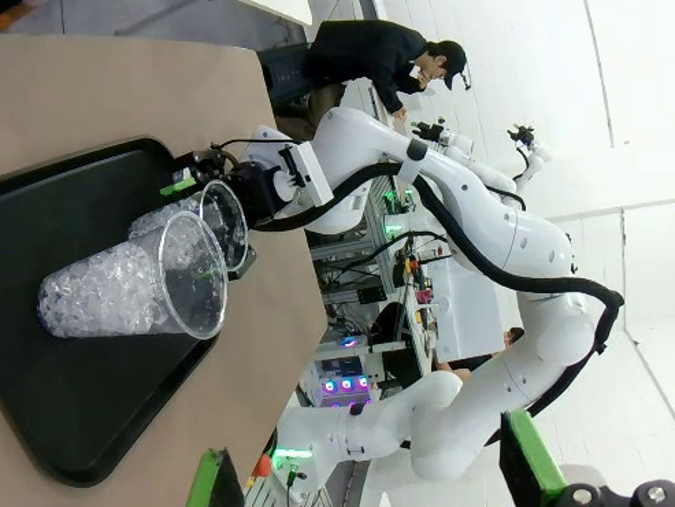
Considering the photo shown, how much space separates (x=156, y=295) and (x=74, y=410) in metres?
0.169

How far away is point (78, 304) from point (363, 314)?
280.7 cm

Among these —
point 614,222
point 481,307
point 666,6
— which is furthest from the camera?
point 614,222

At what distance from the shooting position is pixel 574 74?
3.322m

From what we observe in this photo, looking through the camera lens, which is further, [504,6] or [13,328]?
[504,6]

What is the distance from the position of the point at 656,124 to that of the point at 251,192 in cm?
378.7

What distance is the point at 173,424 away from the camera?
0.510 meters

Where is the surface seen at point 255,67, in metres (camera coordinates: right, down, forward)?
(-0.157, -0.354, 0.890)

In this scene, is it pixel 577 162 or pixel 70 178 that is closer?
pixel 70 178

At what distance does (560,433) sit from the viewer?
9.866 feet

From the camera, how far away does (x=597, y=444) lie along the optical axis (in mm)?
2752

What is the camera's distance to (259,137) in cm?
62.6

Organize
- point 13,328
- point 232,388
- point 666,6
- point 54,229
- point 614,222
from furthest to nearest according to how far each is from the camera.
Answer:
point 614,222 > point 666,6 > point 232,388 > point 54,229 > point 13,328

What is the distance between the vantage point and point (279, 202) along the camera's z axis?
60.8 cm

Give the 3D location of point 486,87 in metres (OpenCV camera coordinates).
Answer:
(1.133, -1.311, 3.575)

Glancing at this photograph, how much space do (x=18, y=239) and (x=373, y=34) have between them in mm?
2021

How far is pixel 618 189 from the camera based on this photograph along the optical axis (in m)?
3.475

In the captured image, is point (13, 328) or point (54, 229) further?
point (54, 229)

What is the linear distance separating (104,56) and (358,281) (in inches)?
92.49

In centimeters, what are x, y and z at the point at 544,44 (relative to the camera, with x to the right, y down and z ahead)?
(154.1, -163.3, 332.9)

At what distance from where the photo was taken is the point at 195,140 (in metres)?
0.653

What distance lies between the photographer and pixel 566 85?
337.1 cm

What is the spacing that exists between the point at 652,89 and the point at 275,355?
3.727 meters
